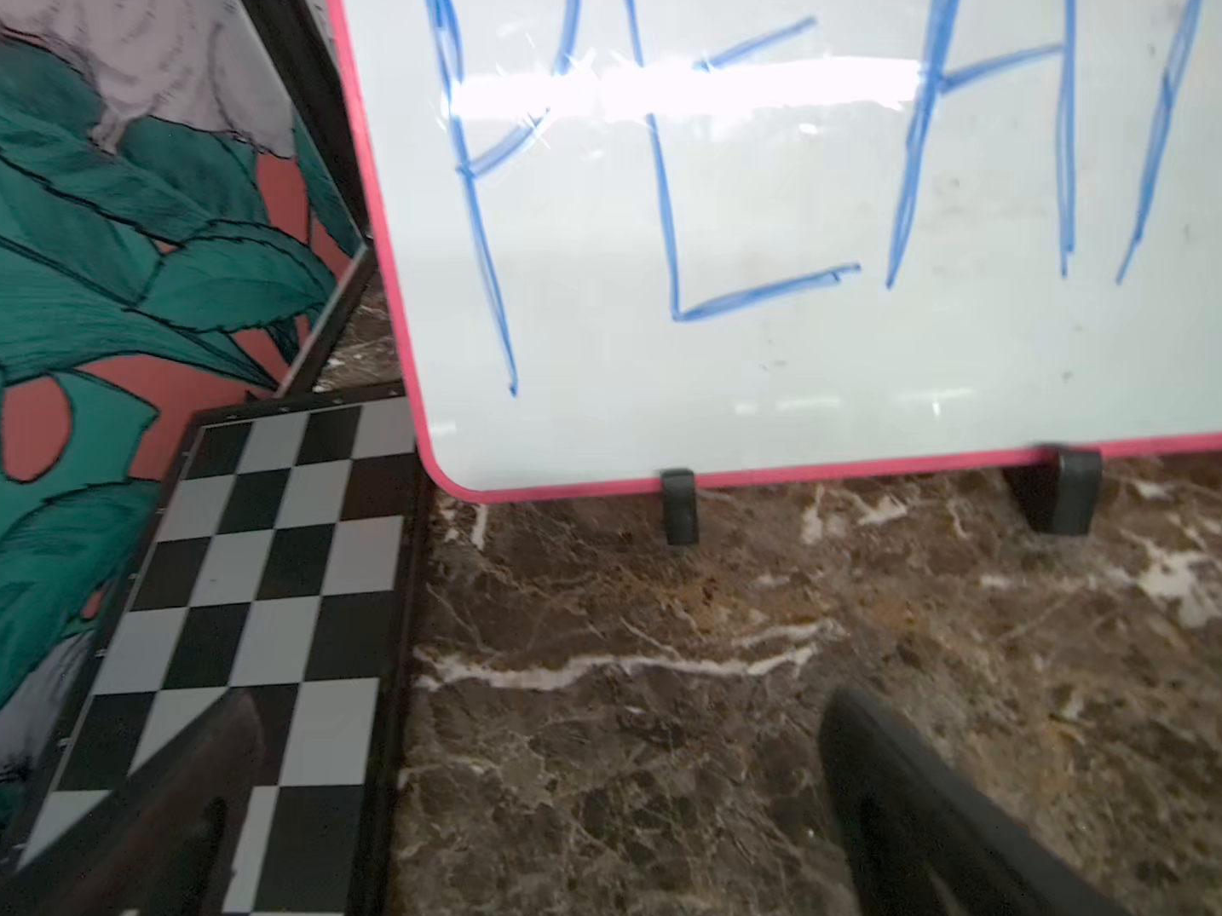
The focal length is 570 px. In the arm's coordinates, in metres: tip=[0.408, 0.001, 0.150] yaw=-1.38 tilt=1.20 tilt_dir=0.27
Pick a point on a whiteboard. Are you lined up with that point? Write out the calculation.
Whiteboard: pixel (837, 186)
Spot straight below the gripper: (612, 829)
Error right in the picture: about 0.104 m
Error up in the picture: about 0.161 m
Picture right, in the arm's axes = (cos(yaw), sin(yaw)) = (cos(-1.38), sin(-1.38)) = (0.190, -0.982)
Picture up, in the arm's axes = (-sin(yaw), cos(yaw)) = (0.982, 0.190)
Move = error right * picture right + error up * picture up = 0.104 * (0.190, -0.982) + 0.161 * (0.982, 0.190) = (0.178, -0.072) m
New position = tip + move = (0.408, 0.001) + (0.178, -0.072) = (0.586, -0.071) m
Distance to move = sqrt(0.178^2 + (-0.072)^2) = 0.192 m
Lined up (within 0.02 m)? 0.192 >= 0.02, so no
